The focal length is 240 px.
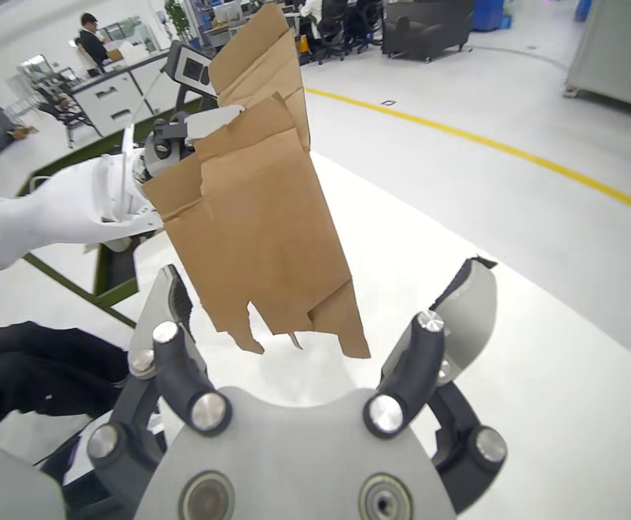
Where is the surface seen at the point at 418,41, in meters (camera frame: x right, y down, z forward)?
(1.534, -2.807, 2.880)

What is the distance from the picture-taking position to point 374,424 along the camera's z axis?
0.054 m

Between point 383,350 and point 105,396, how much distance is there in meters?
0.963

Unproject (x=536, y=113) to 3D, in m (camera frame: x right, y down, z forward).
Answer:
(1.963, -1.181, 1.770)

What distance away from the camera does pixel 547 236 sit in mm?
1095

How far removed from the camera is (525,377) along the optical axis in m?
0.287

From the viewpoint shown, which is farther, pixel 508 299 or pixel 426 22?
pixel 426 22

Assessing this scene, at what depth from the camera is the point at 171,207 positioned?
0.197m

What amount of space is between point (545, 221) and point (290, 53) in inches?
64.83

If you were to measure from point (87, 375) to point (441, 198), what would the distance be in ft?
6.012

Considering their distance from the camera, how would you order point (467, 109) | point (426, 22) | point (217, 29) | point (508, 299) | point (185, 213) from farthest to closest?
1. point (217, 29)
2. point (426, 22)
3. point (467, 109)
4. point (508, 299)
5. point (185, 213)

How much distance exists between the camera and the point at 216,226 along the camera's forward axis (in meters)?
0.163

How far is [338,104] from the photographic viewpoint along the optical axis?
261.9 centimetres

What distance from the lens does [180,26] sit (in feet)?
13.532

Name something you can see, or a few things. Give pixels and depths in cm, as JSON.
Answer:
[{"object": "carton", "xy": [257, 207], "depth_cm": 14.8}]

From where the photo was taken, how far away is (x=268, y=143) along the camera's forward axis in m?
0.136

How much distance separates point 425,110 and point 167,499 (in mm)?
2803

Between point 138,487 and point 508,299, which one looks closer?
point 138,487
